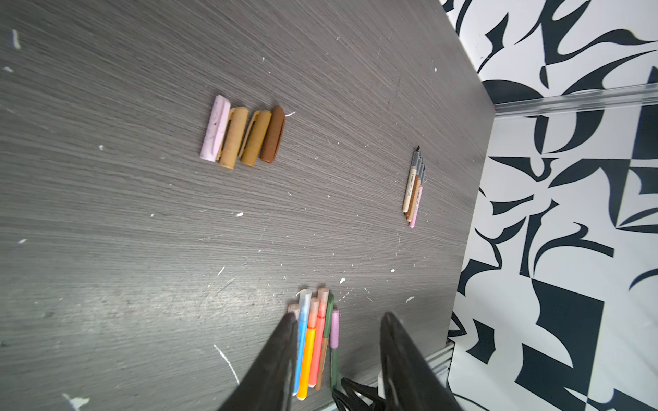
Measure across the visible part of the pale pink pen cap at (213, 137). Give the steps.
Real size: about 5.5 cm
Edges: (208, 160), (224, 97)
Apparent size = sqrt((224 - 208)^2 + (160 - 97)^2) = 65 px
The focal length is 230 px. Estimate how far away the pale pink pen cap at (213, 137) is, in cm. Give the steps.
Distance from the camera = focal length * real size / apparent size = 230 * 5.5 / 65 = 19.5 cm
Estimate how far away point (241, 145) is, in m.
0.23
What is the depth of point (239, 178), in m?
0.24
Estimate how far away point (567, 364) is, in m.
0.56
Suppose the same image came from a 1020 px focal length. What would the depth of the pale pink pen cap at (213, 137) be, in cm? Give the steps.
Distance from the camera = focal length * real size / apparent size = 1020 * 5.5 / 65 = 86.3 cm
